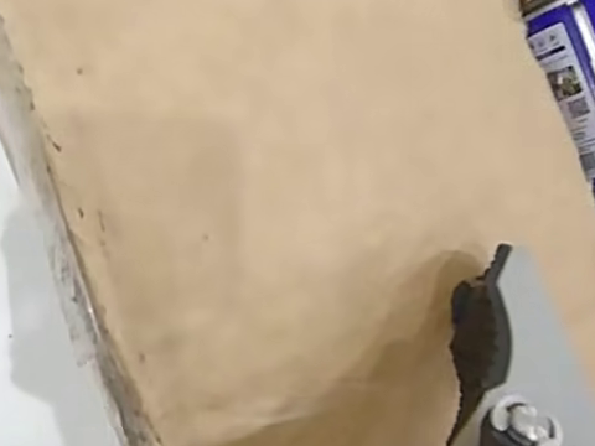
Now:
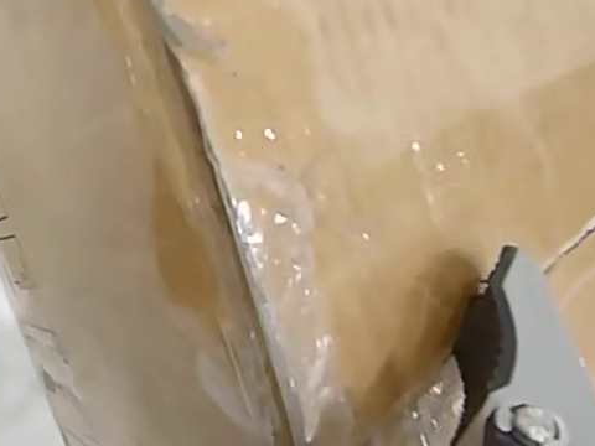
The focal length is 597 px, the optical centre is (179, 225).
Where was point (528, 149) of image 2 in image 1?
[429, 75]
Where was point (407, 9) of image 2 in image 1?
out of view
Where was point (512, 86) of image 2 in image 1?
[396, 9]
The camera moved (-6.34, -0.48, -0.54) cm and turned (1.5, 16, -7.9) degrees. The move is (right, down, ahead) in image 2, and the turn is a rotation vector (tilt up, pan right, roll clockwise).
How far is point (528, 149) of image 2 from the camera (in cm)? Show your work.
In image 1: (429, 75)
Lens distortion: too large to triangulate
Depth by eye: about 14.0 cm
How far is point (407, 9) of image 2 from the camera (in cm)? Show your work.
In image 1: out of view, so can't triangulate
Depth by eye: about 12.1 cm
